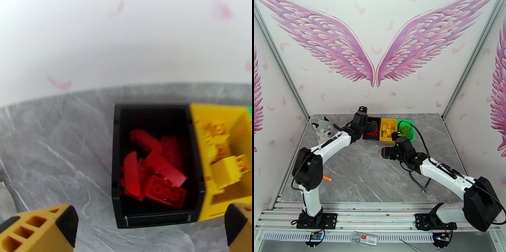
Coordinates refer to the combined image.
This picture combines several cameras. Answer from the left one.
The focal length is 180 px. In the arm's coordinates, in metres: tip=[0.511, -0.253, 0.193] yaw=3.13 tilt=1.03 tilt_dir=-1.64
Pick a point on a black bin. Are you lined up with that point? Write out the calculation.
Black bin: at (115, 165)
Going straight down, the gripper lands at: (142, 221)
Offset right in the image ≈ -0.038 m
Offset up in the image ≈ 0.068 m
Image right, in the arm's axes = (cos(yaw), sin(yaw)) = (cos(3.13), sin(3.13)) = (-1.000, 0.012)
Image up, in the arm's axes = (-sin(yaw), cos(yaw)) = (-0.012, -1.000)
Move = offset right × image right + offset up × image up = -0.038 × (-1.000, 0.012) + 0.068 × (-0.012, -1.000) = (0.037, -0.068) m
Goal = tip + move = (0.511, -0.253) + (0.037, -0.068) = (0.548, -0.321) m
Length of the move = √(0.037² + (-0.068)²) = 0.077 m
Lined up (within 0.02 m)? 0.077 ≥ 0.02, so no
